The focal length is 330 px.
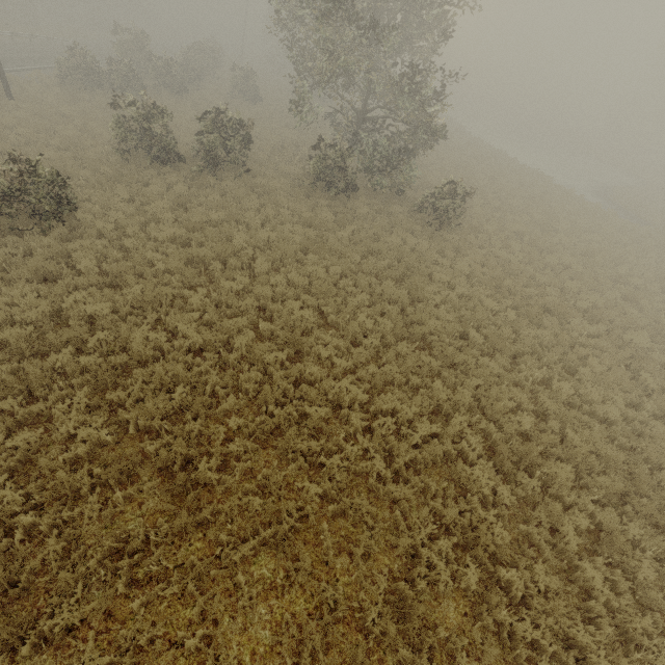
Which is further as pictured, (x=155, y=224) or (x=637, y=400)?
(x=155, y=224)

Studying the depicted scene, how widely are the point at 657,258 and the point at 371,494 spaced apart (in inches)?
899

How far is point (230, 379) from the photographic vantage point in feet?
25.5

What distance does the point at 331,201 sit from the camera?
16531 mm

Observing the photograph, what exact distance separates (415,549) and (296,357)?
5.03 metres

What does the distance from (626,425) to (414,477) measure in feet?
23.7

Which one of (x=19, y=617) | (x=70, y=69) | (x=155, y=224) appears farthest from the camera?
(x=70, y=69)

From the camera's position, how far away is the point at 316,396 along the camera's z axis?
761 centimetres

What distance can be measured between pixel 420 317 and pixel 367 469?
5.28m

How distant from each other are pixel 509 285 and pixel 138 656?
14.8 metres

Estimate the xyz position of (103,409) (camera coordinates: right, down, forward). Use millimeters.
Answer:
(-4710, 1591, 6836)

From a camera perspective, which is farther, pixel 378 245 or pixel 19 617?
pixel 378 245

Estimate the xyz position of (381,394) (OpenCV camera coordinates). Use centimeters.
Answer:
(121, 152, 815)

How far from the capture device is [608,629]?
5.50m

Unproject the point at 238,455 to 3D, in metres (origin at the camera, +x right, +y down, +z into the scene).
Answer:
(-1.90, 2.49, 6.72)

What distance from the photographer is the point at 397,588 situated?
5488 millimetres

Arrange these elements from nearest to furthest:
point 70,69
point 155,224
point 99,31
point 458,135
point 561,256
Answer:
point 155,224, point 561,256, point 70,69, point 458,135, point 99,31

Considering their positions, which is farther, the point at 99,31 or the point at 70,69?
the point at 99,31

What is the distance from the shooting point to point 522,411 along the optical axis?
8.78 metres

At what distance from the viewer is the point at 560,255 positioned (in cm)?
1706
